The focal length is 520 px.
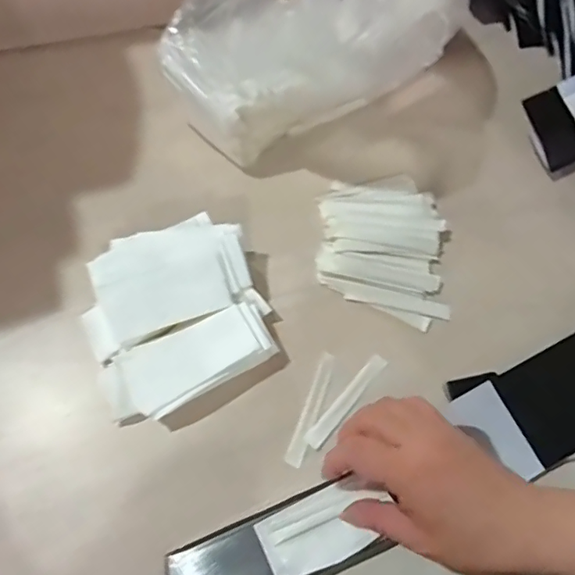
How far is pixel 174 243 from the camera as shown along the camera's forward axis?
16.61 inches

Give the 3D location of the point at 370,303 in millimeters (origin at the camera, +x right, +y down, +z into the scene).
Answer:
(72, 14, 447)

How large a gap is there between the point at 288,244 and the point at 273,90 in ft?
0.44

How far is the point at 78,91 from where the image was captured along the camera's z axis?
54.1 centimetres

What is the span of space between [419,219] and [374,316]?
98 mm

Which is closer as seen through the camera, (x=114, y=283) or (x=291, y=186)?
(x=114, y=283)

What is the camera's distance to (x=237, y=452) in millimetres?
406

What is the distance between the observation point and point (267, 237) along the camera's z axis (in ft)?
1.55

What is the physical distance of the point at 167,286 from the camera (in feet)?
1.36

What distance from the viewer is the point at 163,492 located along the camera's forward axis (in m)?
0.39

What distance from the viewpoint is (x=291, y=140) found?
0.52 m

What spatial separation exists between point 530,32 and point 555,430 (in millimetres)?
463

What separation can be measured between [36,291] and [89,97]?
218 mm

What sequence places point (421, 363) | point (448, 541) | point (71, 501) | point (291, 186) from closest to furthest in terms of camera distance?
point (448, 541), point (71, 501), point (421, 363), point (291, 186)

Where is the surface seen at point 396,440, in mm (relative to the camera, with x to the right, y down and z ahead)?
(68, 95, 323)

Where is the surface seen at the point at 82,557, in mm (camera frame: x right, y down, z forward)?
(-145, 191, 367)

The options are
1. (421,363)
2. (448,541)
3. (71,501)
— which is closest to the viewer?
(448,541)

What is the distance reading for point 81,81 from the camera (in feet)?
1.79

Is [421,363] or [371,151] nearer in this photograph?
[421,363]

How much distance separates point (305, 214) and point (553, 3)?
341 millimetres

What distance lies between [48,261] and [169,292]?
13.0cm

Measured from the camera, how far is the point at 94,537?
373 millimetres

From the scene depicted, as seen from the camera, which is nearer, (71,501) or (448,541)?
(448,541)
